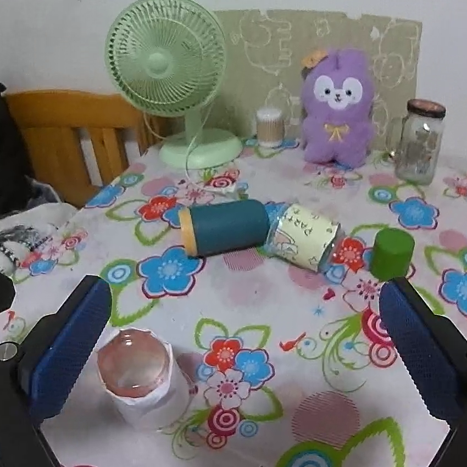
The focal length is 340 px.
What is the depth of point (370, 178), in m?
0.580
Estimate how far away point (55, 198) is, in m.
0.959
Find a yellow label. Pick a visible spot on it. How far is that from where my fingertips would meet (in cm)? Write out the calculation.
Where the fingertips would meet: pixel (247, 278), depth ≈ 12.9 cm
Yellow label: pixel (303, 236), depth ≈ 36.5 cm
Forward = object depth − fingertip depth = 36.5 − 12.9 = 23.6 cm
Right of the fingertips ≈ 6.3 cm
Down from the fingertips ≈ 1.9 cm
Straight-line distance = √(forward² + right² + down²) = √(23.6² + 6.3² + 1.9²) = 24.5 cm
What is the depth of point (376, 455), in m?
0.191
